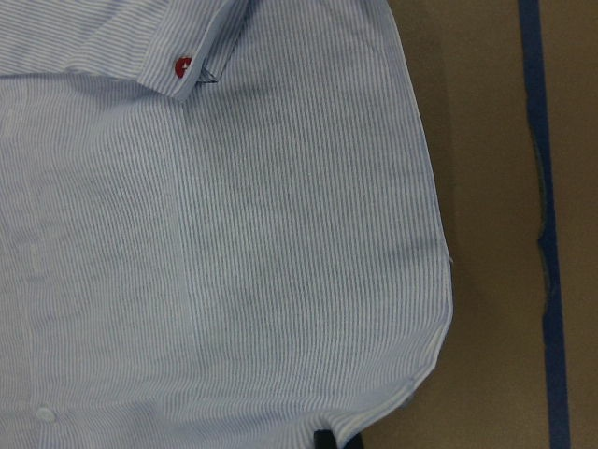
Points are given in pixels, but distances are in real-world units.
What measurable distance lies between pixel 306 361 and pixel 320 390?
17 mm

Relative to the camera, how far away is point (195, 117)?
261 millimetres

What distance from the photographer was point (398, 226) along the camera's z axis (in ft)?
0.77

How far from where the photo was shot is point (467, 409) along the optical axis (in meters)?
0.24

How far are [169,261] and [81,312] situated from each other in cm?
7.4

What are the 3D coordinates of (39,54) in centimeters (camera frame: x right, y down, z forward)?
(-17.2, -11.1, 28.4)

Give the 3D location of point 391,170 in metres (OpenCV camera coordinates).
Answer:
(0.050, -0.029, 0.237)

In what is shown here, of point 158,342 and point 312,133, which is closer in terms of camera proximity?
point 312,133

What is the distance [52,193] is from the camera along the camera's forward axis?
0.935 ft

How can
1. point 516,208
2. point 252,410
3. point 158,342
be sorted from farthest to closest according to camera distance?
point 158,342
point 252,410
point 516,208

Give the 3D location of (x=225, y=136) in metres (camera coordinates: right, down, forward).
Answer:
(-0.045, -0.052, 0.259)

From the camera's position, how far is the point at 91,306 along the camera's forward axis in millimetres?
281

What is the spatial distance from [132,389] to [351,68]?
0.781 ft

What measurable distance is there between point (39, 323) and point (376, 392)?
0.23 metres

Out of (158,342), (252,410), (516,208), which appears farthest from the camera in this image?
(158,342)

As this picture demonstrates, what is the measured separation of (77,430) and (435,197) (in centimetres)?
27.3

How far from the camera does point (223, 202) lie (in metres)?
0.26

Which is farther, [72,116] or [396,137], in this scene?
[72,116]

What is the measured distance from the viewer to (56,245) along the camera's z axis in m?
0.29

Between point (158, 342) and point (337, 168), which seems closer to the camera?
point (337, 168)

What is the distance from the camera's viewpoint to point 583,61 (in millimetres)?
220

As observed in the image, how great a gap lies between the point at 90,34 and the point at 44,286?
16.8 centimetres

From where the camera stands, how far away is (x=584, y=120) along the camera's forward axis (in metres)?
0.22
